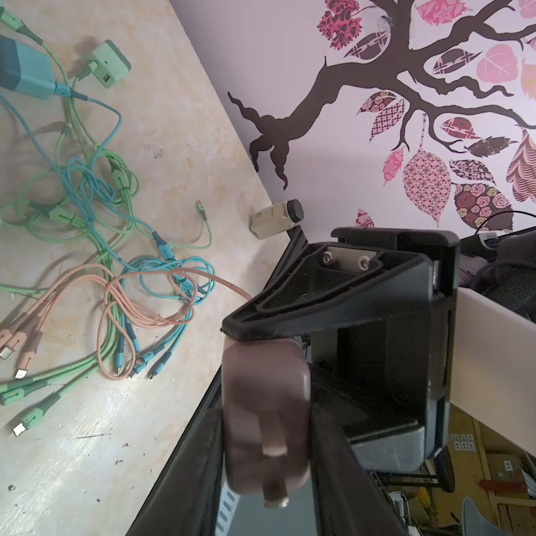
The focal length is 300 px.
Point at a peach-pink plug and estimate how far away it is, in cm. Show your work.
Position in the image: (267, 412)
Opposite edges: (223, 422), (309, 422)
Size in the image = 309 − 223 = 86 px
Real size ≈ 2.5 cm
Depth = focal length × real size / size in the image = 300 × 2.5 / 86 = 8.7 cm
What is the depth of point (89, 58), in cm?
39.2
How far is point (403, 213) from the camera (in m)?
0.740
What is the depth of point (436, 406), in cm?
13.1
